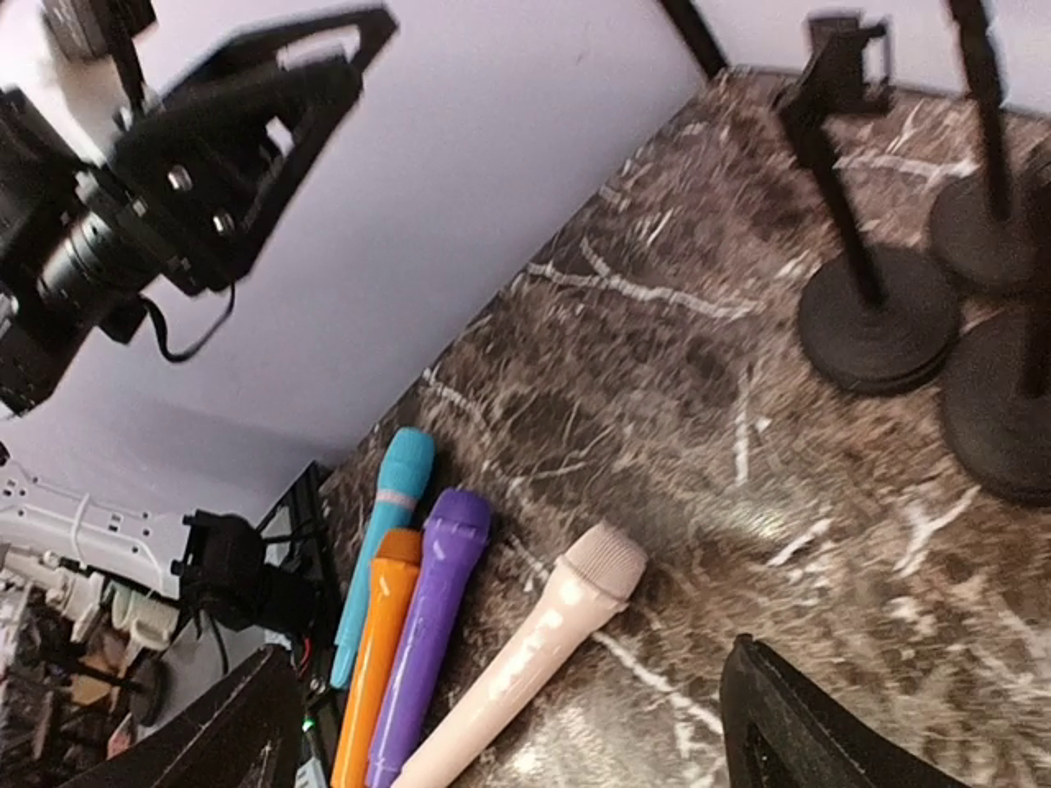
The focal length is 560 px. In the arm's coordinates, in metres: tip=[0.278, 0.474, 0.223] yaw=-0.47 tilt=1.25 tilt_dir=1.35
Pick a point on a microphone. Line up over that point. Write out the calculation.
Microphone: at (596, 575)
Spot straight below the gripper: (773, 732)
Offset right in the image ≈ -0.070 m
Offset up in the image ≈ 0.099 m
Image right, in the arm's axes = (cos(yaw), sin(yaw)) = (cos(-0.47), sin(-0.47)) = (0.892, -0.453)
Image up, in the arm's axes = (-sin(yaw), cos(yaw)) = (0.453, 0.892)
Move = offset right * image right + offset up * image up = -0.070 * (0.892, -0.453) + 0.099 * (0.453, 0.892) = (-0.018, 0.120) m
Goal = tip + move = (0.278, 0.474) + (-0.018, 0.120) = (0.260, 0.594) m
Distance to move = sqrt((-0.018)^2 + 0.120^2) = 0.121 m
Lined up to begin with (within 0.02 m)? 0.121 >= 0.02, so no
